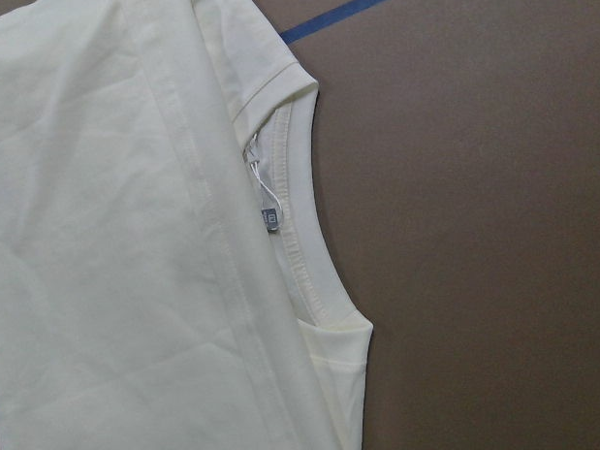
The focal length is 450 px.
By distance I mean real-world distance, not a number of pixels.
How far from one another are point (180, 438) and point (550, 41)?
34.9 cm

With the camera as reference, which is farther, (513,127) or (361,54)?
(361,54)

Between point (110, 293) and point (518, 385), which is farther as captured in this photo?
point (110, 293)

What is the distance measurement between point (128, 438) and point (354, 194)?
238 millimetres

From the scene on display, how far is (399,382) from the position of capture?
27.5 cm

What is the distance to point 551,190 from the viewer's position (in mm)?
256

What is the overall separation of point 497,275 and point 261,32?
22.3cm

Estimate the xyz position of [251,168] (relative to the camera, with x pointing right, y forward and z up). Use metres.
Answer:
(-0.033, 0.309, 0.039)

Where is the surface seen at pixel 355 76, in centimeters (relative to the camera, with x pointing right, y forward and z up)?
(3.6, 29.6, 9.8)

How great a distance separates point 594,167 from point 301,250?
17.8 centimetres

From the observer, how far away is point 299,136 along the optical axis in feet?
0.98

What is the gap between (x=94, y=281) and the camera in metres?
0.34

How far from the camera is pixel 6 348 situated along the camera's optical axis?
37.0cm

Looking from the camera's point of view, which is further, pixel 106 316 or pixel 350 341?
pixel 106 316

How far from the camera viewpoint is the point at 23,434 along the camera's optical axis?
1.163 feet

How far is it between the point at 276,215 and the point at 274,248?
22mm

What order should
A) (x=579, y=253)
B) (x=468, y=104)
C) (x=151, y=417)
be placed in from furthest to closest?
(x=151, y=417)
(x=468, y=104)
(x=579, y=253)

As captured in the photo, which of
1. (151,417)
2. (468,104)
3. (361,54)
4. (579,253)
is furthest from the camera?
(151,417)

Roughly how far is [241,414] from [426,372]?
127mm

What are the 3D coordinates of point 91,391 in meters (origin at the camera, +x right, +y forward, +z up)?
(-0.157, 0.338, -0.126)

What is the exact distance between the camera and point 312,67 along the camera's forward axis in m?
0.30

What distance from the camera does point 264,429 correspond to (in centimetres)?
29.9

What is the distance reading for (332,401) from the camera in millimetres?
286
